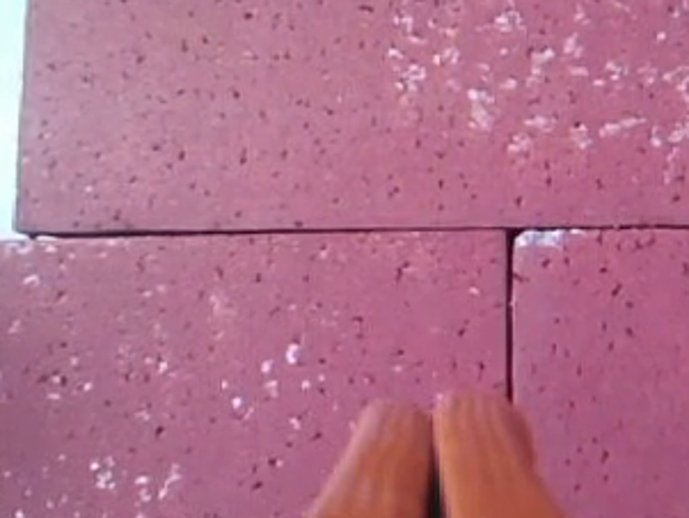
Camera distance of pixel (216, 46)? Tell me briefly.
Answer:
27.2 cm from the camera.
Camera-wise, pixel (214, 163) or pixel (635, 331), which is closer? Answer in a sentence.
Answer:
Pretty sure it's pixel (635, 331).
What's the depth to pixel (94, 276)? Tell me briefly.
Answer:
Estimated at 28.0 cm.
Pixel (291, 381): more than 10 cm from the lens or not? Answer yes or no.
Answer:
yes
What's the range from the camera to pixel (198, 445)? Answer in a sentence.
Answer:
It's 26.7 cm away.
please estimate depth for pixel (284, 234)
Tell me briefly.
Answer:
26.2 cm.
